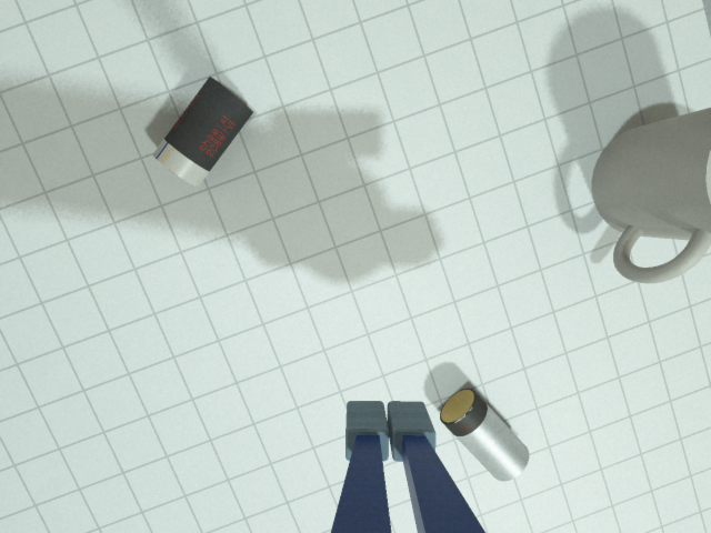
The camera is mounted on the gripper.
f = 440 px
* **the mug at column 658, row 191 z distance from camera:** 25.7cm
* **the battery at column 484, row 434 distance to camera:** 30.4cm
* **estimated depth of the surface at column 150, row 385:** 31.8cm
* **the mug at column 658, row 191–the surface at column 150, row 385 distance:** 35.6cm
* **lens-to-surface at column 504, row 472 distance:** 31.0cm
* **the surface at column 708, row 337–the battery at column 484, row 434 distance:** 19.8cm
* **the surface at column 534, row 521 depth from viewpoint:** 35.1cm
